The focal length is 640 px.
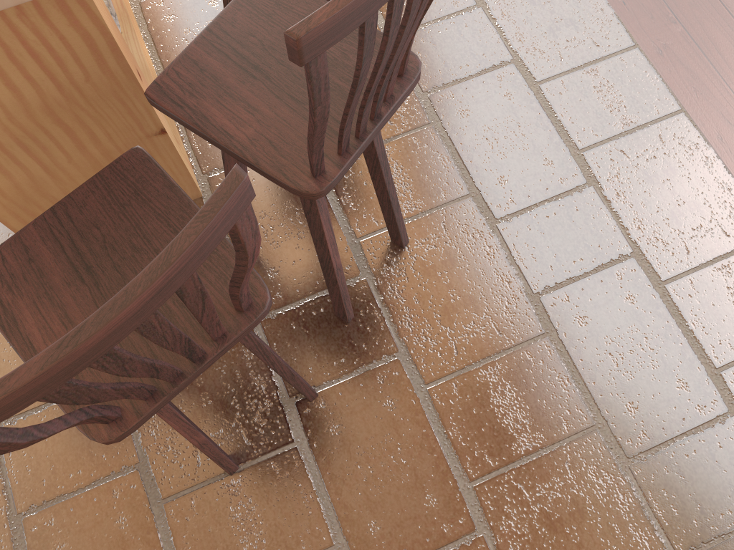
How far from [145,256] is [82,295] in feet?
0.41

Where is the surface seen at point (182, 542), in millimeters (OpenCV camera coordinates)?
(-510, 739, 1755)

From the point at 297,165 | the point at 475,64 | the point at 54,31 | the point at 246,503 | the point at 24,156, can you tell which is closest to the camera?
the point at 297,165

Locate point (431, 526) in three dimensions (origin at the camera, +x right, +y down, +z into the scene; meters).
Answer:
(0.18, 0.70, 1.76)

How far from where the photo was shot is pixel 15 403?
23.6 inches

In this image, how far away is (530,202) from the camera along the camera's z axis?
6.87ft

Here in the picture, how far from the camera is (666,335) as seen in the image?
1.93 meters

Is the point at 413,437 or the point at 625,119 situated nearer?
the point at 413,437

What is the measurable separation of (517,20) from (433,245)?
965 millimetres

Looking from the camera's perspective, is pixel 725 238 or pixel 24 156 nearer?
pixel 24 156

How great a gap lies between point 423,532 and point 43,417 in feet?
3.79

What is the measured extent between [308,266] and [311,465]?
0.61 m

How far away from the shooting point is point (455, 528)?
5.76 ft

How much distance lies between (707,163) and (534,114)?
23.5 inches

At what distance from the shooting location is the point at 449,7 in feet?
7.79

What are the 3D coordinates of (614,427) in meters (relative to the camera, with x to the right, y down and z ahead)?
(0.72, 0.44, 1.84)

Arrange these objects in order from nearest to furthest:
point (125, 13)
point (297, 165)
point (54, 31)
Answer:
point (297, 165)
point (54, 31)
point (125, 13)

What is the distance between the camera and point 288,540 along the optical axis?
1752 mm

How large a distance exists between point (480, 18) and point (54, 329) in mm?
1902

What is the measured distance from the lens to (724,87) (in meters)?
2.24

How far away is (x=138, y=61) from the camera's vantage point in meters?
2.06

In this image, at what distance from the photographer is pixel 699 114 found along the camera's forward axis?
2200 mm

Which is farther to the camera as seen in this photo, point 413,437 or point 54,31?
point 413,437
